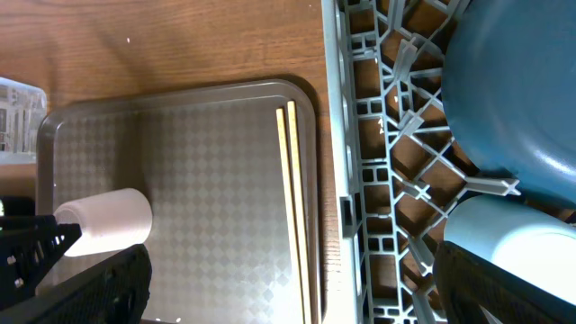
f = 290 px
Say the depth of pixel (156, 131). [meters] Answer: Close to 0.376 m.
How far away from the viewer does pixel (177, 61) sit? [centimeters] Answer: It's 37.4 cm away.
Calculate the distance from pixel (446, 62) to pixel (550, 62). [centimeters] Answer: My estimate is 7.2 cm.
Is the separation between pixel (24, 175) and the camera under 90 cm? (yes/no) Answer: Yes
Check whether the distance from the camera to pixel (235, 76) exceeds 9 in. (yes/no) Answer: Yes
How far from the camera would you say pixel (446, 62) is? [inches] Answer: I'd say 9.2 in.
